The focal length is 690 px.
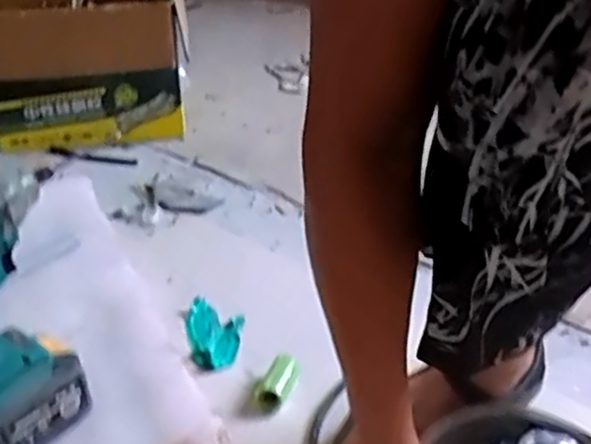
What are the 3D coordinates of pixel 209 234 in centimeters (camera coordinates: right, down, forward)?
(-12.3, 1.9, 100.4)

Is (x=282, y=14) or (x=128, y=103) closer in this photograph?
(x=128, y=103)

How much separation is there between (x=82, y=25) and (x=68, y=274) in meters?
0.479

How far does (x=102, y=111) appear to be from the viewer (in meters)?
1.233

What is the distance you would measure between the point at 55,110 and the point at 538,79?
1.073 metres

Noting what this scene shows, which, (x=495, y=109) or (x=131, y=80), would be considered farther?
(x=131, y=80)

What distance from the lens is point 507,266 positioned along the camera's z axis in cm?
34.8

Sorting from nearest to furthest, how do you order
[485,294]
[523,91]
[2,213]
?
[523,91] < [485,294] < [2,213]

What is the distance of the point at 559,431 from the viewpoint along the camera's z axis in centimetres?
55.7

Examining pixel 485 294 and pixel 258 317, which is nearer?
pixel 485 294

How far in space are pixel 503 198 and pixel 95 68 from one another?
3.311 ft

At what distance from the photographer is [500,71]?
0.284 m

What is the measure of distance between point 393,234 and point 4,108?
0.970 meters

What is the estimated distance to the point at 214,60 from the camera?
186.7 cm

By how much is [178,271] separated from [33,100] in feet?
1.617

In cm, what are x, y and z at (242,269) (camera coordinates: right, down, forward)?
(-7.3, 6.5, 95.9)

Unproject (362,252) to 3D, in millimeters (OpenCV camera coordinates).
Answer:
(40, 18, 419)

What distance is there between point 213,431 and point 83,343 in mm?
220

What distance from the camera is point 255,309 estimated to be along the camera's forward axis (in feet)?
3.087

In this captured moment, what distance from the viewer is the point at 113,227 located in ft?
3.311

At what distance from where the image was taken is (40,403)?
639 mm

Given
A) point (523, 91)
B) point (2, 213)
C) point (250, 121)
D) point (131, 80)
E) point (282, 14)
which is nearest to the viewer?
point (523, 91)

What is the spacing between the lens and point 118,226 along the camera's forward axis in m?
1.015
